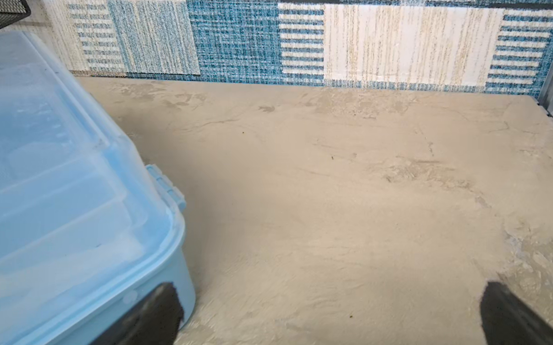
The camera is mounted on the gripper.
With the point at (x=89, y=212) as zero, what's the depth of the point at (x=256, y=80) in m? 0.325 metres
How far is the point at (x=136, y=45) beyond the point at (x=343, y=119) as seen from the camera in m? 0.156 metres
What's the depth of the point at (x=481, y=8) in this frame in m? 0.367 metres
Which is farther away in this picture, the point at (x=86, y=99) or the point at (x=430, y=22)? the point at (x=430, y=22)
Let me check the distance from the point at (x=86, y=99) to the point at (x=89, y=212). I need it in m. 0.106 metres
